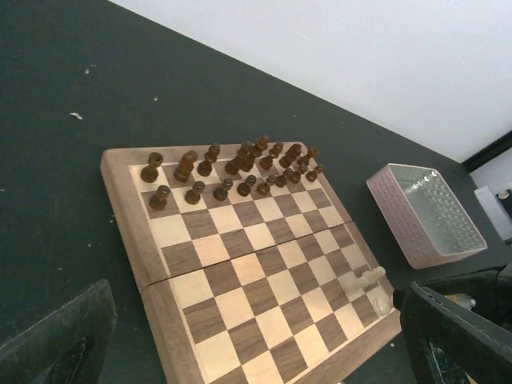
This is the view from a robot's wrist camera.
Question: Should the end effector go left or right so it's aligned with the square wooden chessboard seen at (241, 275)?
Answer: Left.

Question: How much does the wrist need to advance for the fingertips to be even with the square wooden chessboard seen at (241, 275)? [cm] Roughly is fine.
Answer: 17 cm.

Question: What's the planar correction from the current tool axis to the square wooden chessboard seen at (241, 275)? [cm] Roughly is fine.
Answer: 2 cm left / 13 cm down.

